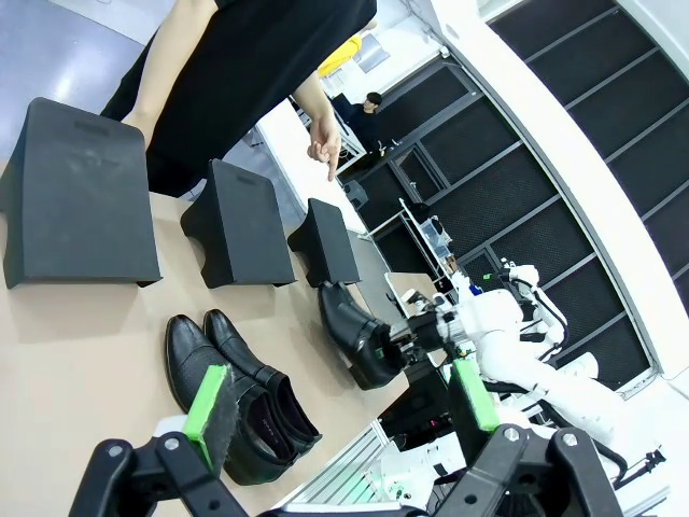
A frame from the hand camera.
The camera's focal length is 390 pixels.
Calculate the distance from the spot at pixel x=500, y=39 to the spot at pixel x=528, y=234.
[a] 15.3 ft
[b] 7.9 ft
[b]

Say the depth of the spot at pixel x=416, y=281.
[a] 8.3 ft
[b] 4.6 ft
[a]

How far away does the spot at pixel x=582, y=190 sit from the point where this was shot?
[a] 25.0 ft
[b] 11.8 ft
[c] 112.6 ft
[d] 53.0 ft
[b]

